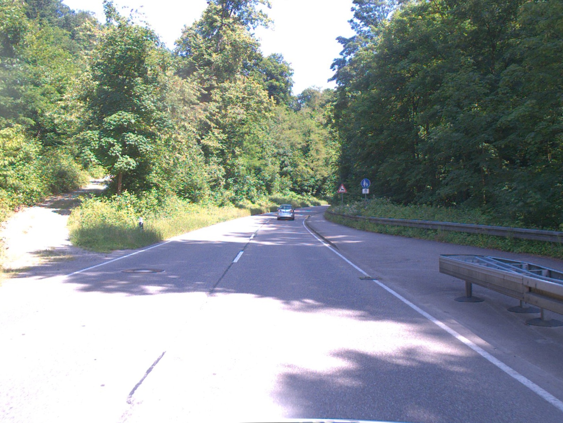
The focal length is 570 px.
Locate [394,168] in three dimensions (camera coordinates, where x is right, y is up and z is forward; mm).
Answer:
(8200, 2998, 41273)

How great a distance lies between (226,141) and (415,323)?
61.1 meters

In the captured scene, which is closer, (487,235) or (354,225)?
(487,235)

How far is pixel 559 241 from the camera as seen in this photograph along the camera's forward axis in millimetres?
16820

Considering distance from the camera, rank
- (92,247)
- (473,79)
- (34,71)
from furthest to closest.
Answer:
(34,71), (473,79), (92,247)

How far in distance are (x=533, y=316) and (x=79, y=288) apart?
26.0 feet

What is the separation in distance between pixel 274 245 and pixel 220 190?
46112 mm

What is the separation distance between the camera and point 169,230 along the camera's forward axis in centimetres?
2713

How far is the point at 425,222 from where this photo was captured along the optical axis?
25199 millimetres

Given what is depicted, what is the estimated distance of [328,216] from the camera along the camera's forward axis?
52.6m

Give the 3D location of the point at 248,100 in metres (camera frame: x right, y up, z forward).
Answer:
(-3.65, 11.81, 63.26)

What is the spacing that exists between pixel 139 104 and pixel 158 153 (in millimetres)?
3766

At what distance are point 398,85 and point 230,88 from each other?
92.6 feet

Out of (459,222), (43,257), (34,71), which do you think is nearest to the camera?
(43,257)

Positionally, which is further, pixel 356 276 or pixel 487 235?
pixel 487 235

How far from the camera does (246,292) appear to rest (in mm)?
10585

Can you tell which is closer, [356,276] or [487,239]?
[356,276]

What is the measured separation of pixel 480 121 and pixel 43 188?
1044 inches

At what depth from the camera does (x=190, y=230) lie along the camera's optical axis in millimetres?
32963

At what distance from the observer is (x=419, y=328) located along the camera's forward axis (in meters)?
7.56

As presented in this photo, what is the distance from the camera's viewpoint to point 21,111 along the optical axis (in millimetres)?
34340

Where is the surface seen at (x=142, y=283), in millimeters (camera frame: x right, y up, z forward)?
(-2820, -1403, 11566)

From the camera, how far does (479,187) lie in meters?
26.4
